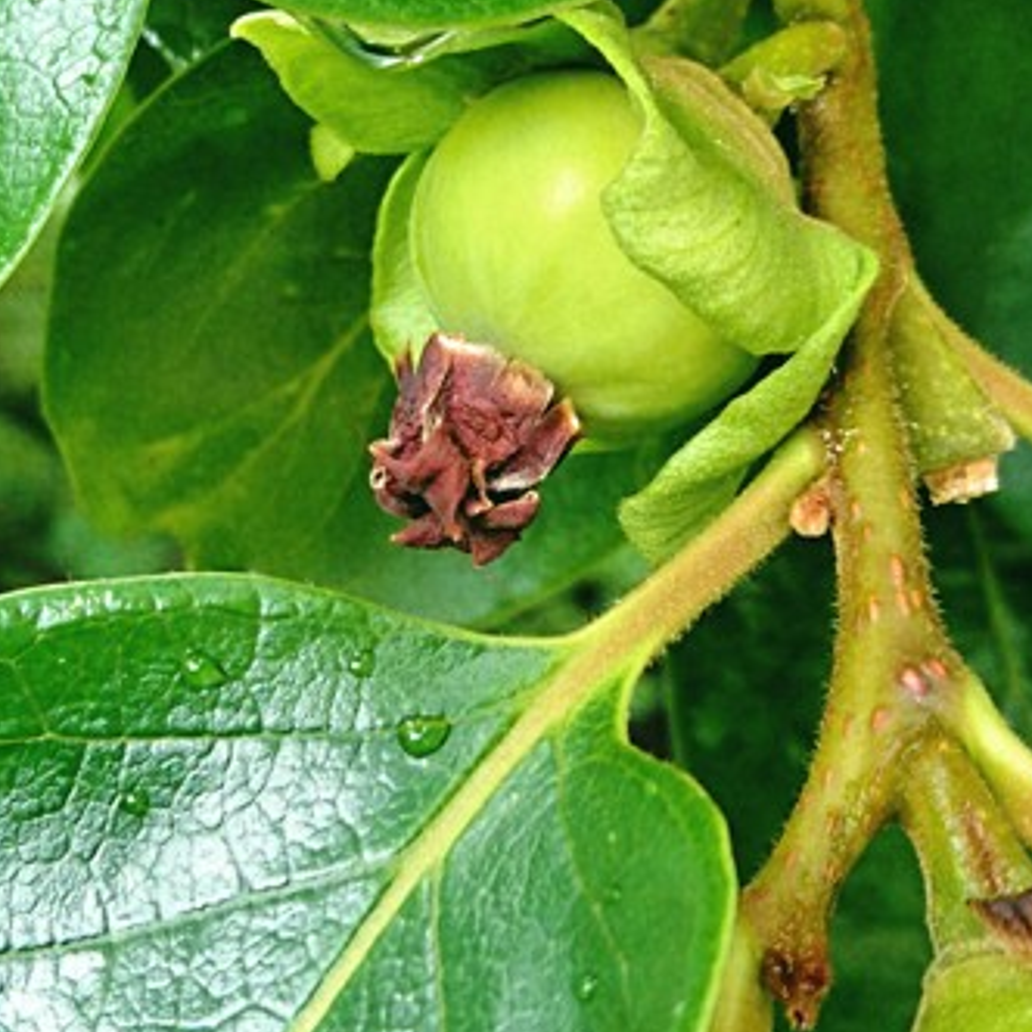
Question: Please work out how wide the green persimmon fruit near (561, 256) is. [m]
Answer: 0.019

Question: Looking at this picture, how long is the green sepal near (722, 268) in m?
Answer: 0.022

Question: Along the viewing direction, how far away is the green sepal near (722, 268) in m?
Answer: 0.177

